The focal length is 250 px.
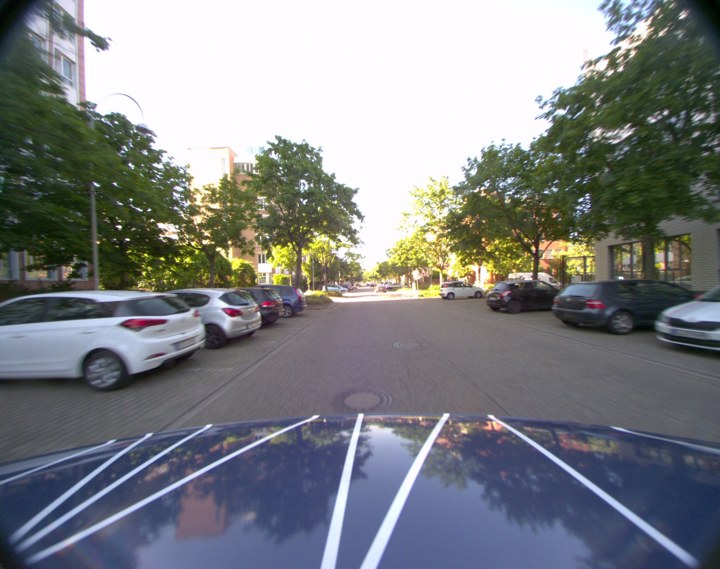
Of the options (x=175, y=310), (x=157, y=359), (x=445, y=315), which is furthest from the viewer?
(x=445, y=315)

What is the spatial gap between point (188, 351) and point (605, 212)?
1213 centimetres

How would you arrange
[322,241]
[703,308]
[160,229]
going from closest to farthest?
[703,308], [160,229], [322,241]

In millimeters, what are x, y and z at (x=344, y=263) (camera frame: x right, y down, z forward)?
(-5008, -7096, 75357)

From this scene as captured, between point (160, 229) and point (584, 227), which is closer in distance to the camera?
point (584, 227)

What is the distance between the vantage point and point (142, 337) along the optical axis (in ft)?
12.7

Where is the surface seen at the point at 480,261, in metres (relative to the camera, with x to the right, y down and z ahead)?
(12.64, -2.71, 26.83)

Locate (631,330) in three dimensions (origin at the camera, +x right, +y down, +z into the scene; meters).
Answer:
(6.93, 1.10, 6.50)

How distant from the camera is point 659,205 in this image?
23.7ft

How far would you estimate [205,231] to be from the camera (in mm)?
15669

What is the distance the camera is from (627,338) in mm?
6552

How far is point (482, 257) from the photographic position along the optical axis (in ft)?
91.0

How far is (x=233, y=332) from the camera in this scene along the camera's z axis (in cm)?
620

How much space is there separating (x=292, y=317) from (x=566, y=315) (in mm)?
10899

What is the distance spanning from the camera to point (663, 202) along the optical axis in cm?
686

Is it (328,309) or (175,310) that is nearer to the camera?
(175,310)

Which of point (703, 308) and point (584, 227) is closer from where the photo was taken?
point (703, 308)

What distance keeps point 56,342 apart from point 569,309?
11.1m

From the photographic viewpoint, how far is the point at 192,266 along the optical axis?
2457cm

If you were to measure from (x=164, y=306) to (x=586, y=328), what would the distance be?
10.0m

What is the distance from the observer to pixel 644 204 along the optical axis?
728 cm

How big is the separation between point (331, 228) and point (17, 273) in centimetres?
1921

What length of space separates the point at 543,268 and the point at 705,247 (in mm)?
41077
